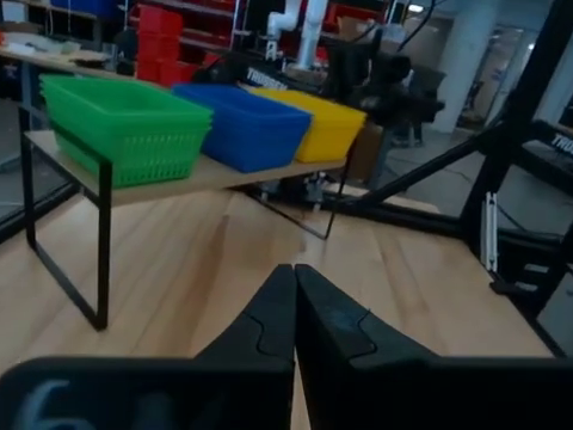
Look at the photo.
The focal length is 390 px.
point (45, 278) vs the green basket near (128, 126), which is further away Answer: Point (45, 278)
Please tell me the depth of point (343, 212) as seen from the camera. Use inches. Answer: 31.3 in
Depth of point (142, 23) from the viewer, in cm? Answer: 199.4 cm
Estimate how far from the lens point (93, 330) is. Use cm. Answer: 37.1 cm
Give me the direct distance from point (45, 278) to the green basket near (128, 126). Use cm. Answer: 23.4 cm
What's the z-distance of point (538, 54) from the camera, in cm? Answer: 66.6 cm
